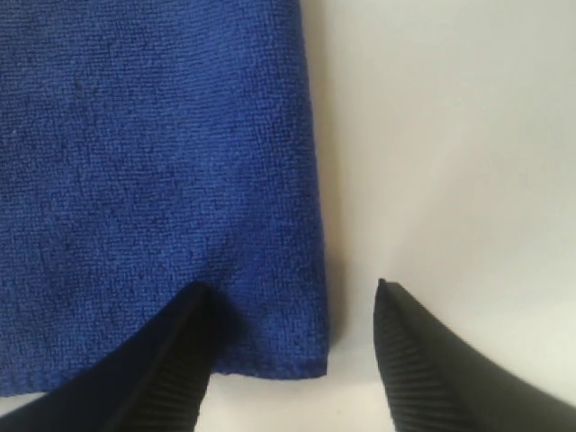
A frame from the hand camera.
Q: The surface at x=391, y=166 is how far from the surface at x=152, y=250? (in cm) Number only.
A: 6.9
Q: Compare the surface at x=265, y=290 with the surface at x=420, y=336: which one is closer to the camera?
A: surface at x=420, y=336
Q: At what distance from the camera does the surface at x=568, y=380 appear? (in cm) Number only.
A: 12.3
